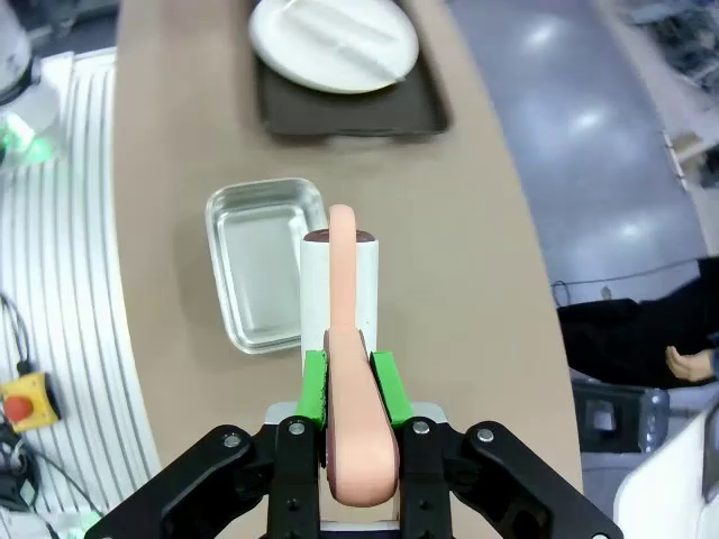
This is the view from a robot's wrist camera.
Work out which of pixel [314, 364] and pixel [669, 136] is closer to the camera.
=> pixel [314, 364]
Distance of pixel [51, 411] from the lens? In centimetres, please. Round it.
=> 44
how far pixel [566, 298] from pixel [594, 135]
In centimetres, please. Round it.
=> 100
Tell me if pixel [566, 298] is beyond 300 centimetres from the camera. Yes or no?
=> No
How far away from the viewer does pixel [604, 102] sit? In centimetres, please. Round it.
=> 203
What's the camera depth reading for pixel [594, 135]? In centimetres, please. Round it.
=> 192
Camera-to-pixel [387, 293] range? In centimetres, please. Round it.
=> 51
